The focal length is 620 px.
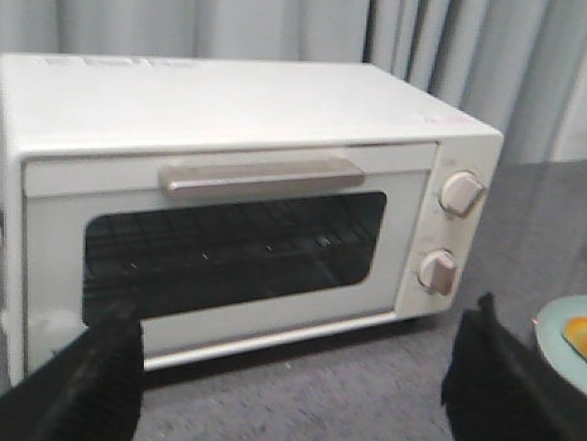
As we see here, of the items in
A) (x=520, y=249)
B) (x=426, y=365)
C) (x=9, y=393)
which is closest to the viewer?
(x=9, y=393)

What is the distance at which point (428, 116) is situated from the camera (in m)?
0.488

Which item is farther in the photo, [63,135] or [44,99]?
[44,99]

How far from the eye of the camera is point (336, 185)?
401 mm

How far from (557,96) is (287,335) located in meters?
0.723

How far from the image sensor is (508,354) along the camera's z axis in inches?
3.78

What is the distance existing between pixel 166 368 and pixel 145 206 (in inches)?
6.38

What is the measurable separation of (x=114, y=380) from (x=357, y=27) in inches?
29.98

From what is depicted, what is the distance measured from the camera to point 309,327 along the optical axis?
0.494 meters

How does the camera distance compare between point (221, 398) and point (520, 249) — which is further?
point (520, 249)

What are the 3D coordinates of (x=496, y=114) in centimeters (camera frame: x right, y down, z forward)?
(31.8, -16.6, 96.0)

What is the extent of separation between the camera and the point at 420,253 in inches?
19.78

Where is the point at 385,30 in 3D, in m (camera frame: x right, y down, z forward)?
(0.122, -0.250, 0.805)

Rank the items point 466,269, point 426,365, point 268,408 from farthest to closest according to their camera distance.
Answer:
1. point 466,269
2. point 426,365
3. point 268,408

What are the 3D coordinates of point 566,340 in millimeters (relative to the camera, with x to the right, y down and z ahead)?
(253, 111, 589)

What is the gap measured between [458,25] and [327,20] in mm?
213

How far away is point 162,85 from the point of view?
46.5 cm

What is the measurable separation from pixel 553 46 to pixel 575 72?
65 millimetres

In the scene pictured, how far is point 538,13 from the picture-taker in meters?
0.893

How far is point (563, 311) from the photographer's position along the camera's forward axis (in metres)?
0.604

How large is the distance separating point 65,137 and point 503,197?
677 mm

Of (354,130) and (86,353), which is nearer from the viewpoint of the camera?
(86,353)

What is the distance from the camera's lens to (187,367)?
1.609 feet
